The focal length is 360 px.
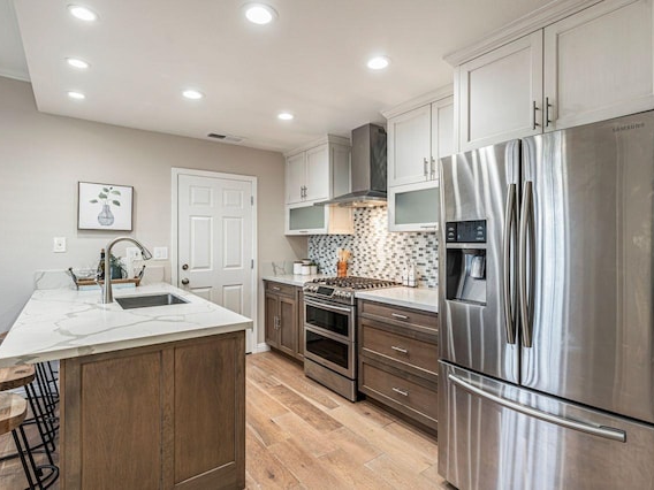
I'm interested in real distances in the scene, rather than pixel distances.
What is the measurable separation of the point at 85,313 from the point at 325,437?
1.65 m

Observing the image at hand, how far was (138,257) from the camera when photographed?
3.59 metres

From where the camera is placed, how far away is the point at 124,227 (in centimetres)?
354

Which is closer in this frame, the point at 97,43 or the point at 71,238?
the point at 97,43

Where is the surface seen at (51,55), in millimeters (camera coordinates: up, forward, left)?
(1132, 2215, 1646)

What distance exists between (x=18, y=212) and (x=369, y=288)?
2.98 metres

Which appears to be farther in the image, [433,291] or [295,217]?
[295,217]

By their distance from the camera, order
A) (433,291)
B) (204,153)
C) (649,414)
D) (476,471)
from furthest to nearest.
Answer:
(204,153) → (433,291) → (476,471) → (649,414)

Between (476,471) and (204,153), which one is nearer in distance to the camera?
(476,471)

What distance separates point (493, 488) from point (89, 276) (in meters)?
3.35

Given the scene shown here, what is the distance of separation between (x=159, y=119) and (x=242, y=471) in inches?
116

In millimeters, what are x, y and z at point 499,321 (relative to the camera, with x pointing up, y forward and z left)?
(-355, 1663, -799)

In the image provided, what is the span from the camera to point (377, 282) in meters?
3.36

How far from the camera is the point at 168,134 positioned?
3798 millimetres

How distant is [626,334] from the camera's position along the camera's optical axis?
1306 mm

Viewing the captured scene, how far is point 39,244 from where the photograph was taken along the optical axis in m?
3.17

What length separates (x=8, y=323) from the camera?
120 inches

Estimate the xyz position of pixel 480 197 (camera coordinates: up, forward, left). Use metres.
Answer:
(0.23, 1.75, -0.75)

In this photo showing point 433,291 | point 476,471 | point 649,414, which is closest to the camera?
point 649,414

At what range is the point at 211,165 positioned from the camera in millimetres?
4062

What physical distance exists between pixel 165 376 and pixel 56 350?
0.44m

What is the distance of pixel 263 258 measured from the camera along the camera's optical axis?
14.5 ft

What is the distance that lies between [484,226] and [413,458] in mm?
1471
